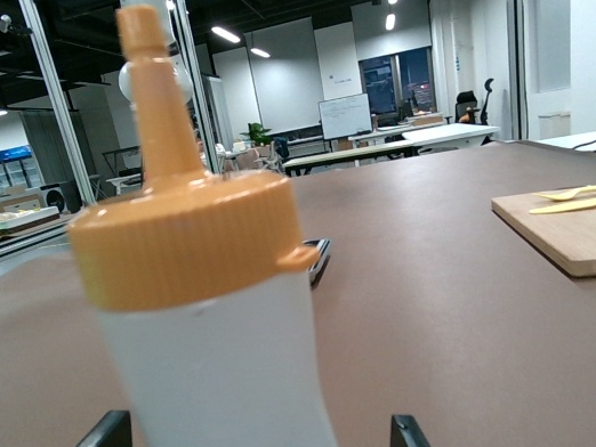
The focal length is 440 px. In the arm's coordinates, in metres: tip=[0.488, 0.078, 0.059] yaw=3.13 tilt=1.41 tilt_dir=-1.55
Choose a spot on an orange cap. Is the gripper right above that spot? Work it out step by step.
Orange cap: at (201, 236)
Where the gripper would land: below the image
Error right in the image ≈ 0.010 m
Error up in the image ≈ -0.062 m, after correcting for the viewing angle (in raw pixels, the point is above the landing spot)
Image right, in the arm's axes = (cos(yaw), sin(yaw)) = (cos(3.13), sin(3.13)) = (-1.000, 0.012)
Image up, in the arm's axes = (-sin(yaw), cos(yaw)) = (-0.012, -1.000)
Move = error right × image right + error up × image up = 0.010 × (-1.000, 0.012) + (-0.062) × (-0.012, -1.000) = (-0.009, 0.062) m
Goal = tip + move = (0.488, 0.078) + (-0.009, 0.062) = (0.479, 0.140) m
Length of the move = √((-0.009)² + 0.062²) = 0.063 m
Lined up (within 0.02 m)? 0.063 ≥ 0.02, so no
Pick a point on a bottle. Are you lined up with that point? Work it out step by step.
Bottle: at (193, 265)
Where the gripper would land: below the image
Error right in the image ≈ 0.007 m
Error up in the image ≈ -0.062 m, after correcting for the viewing angle (in raw pixels, the point is above the landing spot)
Image right, in the arm's axes = (cos(yaw), sin(yaw)) = (cos(3.13), sin(3.13)) = (-1.000, 0.012)
Image up, in the arm's axes = (-sin(yaw), cos(yaw)) = (-0.012, -1.000)
Move = error right × image right + error up × image up = 0.007 × (-1.000, 0.012) + (-0.062) × (-0.012, -1.000) = (-0.006, 0.062) m
Goal = tip + move = (0.488, 0.078) + (-0.006, 0.062) = (0.482, 0.140) m
Length of the move = √((-0.006)² + 0.062²) = 0.062 m
Lined up (within 0.02 m)? 0.062 ≥ 0.02, so no
